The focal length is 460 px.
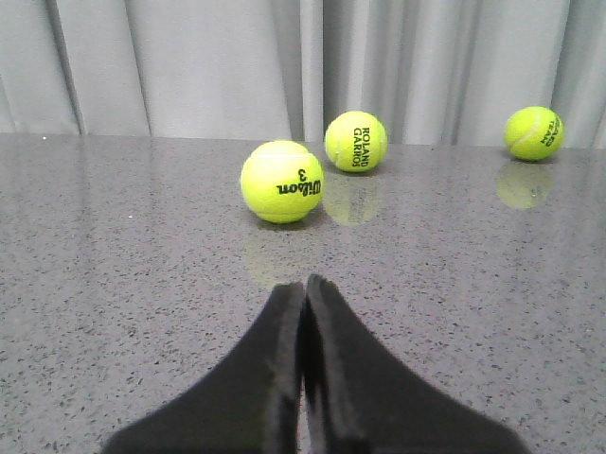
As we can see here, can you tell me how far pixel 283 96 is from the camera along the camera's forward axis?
0.632 m

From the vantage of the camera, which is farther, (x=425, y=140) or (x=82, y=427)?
(x=425, y=140)

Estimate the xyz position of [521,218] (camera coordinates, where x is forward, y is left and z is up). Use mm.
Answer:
(411, -191, -11)

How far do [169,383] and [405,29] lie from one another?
0.537 meters

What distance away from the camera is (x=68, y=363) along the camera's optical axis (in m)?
0.234

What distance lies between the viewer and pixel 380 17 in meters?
0.591

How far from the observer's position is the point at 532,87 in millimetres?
612

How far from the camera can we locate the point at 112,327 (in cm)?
26.1

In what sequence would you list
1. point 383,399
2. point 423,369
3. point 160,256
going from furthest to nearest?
point 160,256 > point 423,369 > point 383,399

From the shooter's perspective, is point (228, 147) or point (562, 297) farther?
point (228, 147)

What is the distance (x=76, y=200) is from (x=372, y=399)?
0.432m

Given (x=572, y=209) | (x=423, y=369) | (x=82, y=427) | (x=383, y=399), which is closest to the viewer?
(x=383, y=399)

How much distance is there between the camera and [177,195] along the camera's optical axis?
1.483 ft

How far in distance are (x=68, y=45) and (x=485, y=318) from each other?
595 mm

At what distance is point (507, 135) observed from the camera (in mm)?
574

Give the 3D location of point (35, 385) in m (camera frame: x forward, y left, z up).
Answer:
(0.221, 0.126, -0.085)

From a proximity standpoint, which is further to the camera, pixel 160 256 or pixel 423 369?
pixel 160 256

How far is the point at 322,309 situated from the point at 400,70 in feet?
1.917

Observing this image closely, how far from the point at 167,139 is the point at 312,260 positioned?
1.312 ft

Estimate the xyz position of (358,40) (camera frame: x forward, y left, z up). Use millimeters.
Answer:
(599, -70, 213)

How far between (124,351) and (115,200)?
0.226 meters

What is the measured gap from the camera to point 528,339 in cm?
25.6

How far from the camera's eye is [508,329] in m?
0.263
